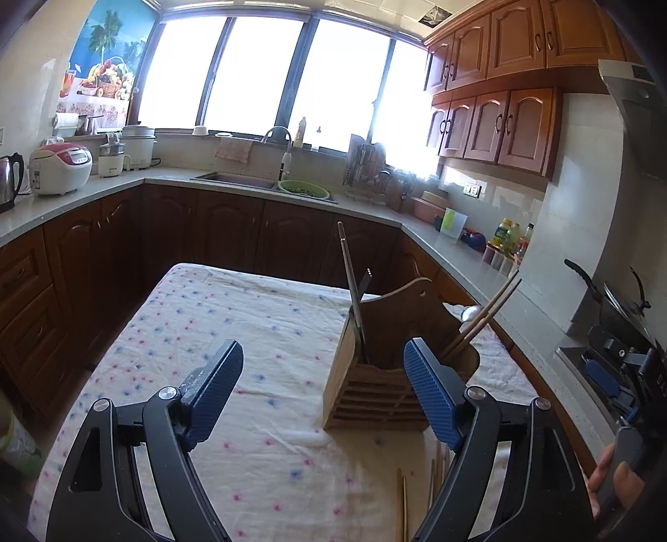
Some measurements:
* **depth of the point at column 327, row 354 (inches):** 15.2
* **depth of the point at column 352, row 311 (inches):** 10.2
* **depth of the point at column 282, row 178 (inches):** 60.1
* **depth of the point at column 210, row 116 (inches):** 62.8
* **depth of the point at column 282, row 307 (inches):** 18.7
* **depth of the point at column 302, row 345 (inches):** 15.5
